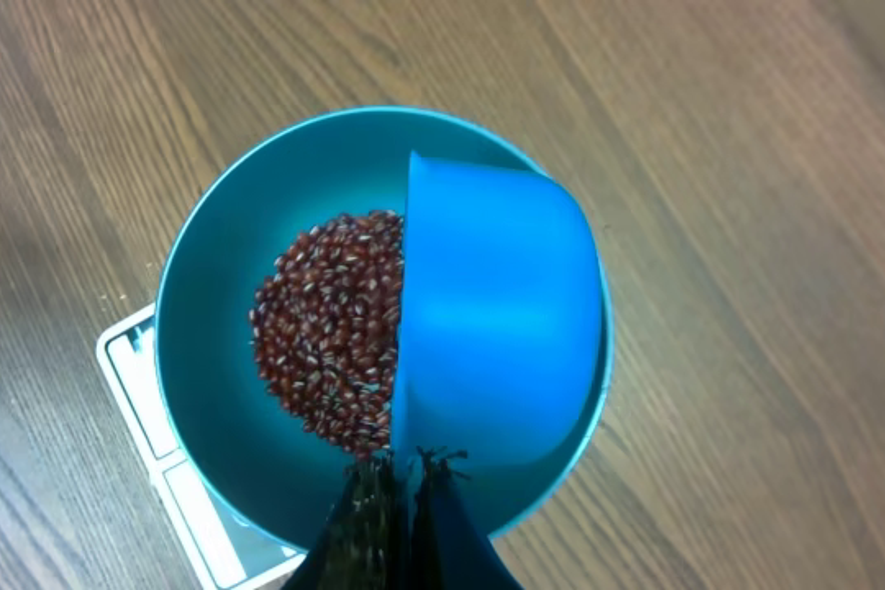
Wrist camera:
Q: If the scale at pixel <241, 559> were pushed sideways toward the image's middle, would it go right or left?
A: right
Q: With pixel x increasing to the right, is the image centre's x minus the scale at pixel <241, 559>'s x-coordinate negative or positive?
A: positive
